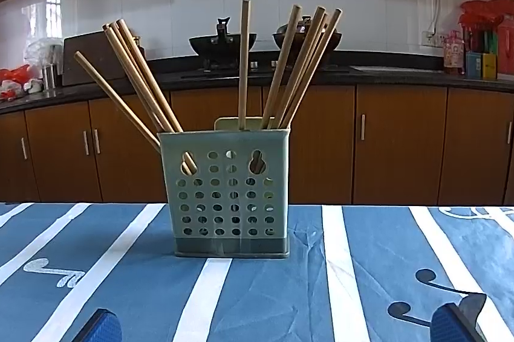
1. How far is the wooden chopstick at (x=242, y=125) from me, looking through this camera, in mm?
344 mm
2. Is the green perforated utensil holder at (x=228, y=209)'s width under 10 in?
Yes
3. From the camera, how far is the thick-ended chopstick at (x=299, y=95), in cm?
33.2 cm
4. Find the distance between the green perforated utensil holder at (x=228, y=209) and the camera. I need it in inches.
15.0 in
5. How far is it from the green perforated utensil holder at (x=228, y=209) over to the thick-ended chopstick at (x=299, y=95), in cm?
13.6 cm
